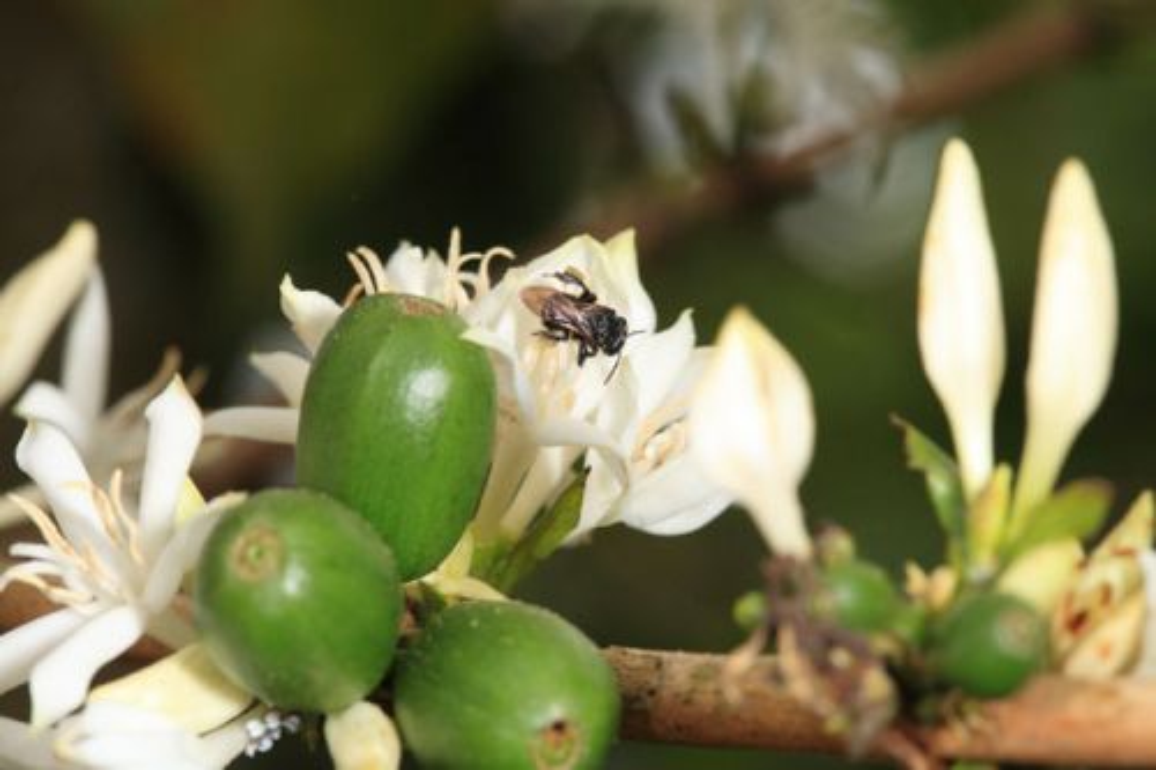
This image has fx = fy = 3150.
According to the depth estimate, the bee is 17 centimetres from the camera.
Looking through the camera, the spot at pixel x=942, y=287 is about 15 centimetres away.
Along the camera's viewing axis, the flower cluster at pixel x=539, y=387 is 17 centimetres out.
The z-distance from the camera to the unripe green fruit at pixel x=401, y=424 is 16 centimetres.
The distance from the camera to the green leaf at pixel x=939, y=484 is 15 centimetres.
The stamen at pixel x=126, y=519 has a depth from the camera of 16 centimetres.
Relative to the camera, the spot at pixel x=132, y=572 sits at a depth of 16 centimetres.
